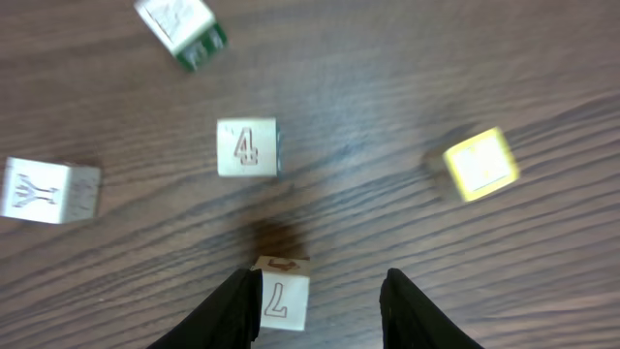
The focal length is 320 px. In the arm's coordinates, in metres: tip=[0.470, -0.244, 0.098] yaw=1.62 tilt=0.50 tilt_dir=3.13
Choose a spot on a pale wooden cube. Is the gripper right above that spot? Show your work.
Pale wooden cube: at (50, 189)
Where the gripper would land: (304, 238)
Offset right in the picture ≈ -0.133 m
Offset up in the picture ≈ 0.029 m
Picture right, in the arm's axes = (cos(yaw), sin(yaw)) = (cos(1.62), sin(1.62)) = (-0.049, 0.999)
Picture up, in the arm's axes = (-sin(yaw), cos(yaw)) = (-0.999, -0.049)
Move = offset right × picture right + offset up × picture up = -0.133 × (-0.049, 0.999) + 0.029 × (-0.999, -0.049) = (-0.022, -0.134) m
Target = tip + move = (0.470, -0.244) + (-0.022, -0.134) = (0.448, -0.378) m
Distance to move = √((-0.022)² + (-0.134)²) = 0.136 m
Lined up (within 0.02 m)? 0.136 ≥ 0.02, so no
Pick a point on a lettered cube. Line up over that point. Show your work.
Lettered cube: at (248, 135)
Where the gripper would land: (304, 238)
Offset right in the picture ≈ -0.029 m
Offset up in the picture ≈ 0.058 m
Picture right, in the arm's axes = (cos(yaw), sin(yaw)) = (cos(1.62), sin(1.62)) = (-0.049, 0.999)
Picture up, in the arm's axes = (-sin(yaw), cos(yaw)) = (-0.999, -0.049)
Move = offset right × picture right + offset up × picture up = -0.029 × (-0.049, 0.999) + 0.058 × (-0.999, -0.049) = (-0.057, -0.032) m
Target = tip + move = (0.470, -0.244) + (-0.057, -0.032) = (0.413, -0.276) m
Distance to move = √((-0.057)² + (-0.032)²) = 0.065 m
Lined up before moving (within 0.02 m)? 0.065 ≥ 0.02, so no
